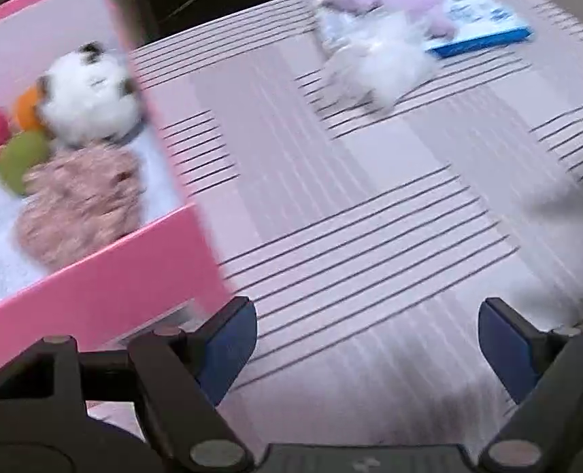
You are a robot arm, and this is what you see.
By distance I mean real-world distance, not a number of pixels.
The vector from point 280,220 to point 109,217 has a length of 0.104 m.
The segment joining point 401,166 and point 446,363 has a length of 0.137 m.
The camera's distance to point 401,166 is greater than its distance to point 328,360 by 0.067 m.
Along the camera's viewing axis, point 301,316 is 0.275 m out.
